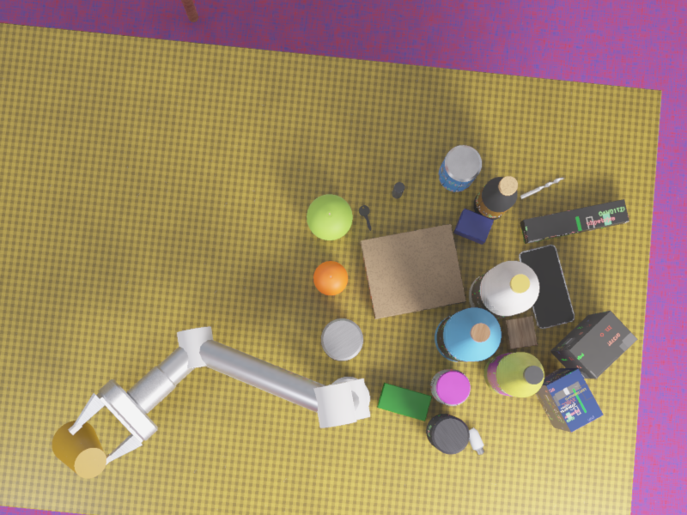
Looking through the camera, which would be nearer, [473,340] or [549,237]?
[473,340]

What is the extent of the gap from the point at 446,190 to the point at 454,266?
0.491 ft

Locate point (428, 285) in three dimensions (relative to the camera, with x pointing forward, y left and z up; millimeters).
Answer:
(2053, -156, -51)

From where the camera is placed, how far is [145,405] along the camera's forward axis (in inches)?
74.61

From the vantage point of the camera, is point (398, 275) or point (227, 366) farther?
point (398, 275)

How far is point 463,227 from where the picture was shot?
80.81 inches

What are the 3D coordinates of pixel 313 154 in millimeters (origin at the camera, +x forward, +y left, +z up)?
(2108, 57, 195)

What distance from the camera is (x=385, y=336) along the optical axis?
207.6 centimetres

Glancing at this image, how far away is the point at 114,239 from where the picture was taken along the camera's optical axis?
2087 mm

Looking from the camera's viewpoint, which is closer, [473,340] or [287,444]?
[473,340]

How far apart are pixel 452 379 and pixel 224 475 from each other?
1.488 ft

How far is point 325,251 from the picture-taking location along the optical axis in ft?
6.858

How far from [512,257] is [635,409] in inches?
14.22

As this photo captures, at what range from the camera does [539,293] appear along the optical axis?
2080mm

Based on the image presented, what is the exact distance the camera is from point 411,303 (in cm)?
204.9

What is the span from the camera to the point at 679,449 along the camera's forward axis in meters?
2.923

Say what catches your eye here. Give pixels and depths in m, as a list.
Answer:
- plug [476, 442]: 2.038 m
- box [594, 344]: 1.913 m

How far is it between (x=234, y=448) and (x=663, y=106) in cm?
161.7
